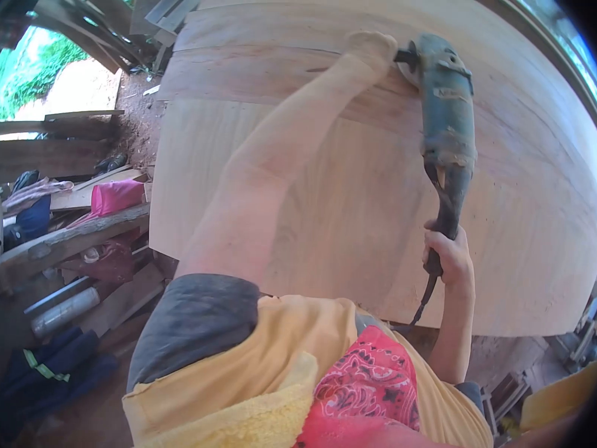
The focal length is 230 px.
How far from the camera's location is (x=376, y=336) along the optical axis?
0.200 meters

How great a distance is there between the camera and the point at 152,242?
538mm

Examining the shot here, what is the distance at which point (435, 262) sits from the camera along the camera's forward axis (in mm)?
361

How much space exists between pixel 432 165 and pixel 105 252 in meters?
1.171

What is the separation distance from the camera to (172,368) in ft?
0.392

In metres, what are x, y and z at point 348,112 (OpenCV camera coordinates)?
(0.104, -0.224, 0.419)

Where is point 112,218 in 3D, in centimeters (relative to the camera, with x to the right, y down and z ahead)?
(-87.6, -2.7, 82.7)

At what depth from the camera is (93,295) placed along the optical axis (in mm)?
915

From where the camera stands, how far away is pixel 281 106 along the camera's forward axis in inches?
10.36

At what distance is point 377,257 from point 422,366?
265mm

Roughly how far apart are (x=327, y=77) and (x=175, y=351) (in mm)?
359

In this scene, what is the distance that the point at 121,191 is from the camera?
2.946 feet

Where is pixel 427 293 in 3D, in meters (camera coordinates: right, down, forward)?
(0.255, 0.134, 0.383)

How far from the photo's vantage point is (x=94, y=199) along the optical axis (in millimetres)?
780

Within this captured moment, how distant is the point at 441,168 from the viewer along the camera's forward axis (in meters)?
0.309
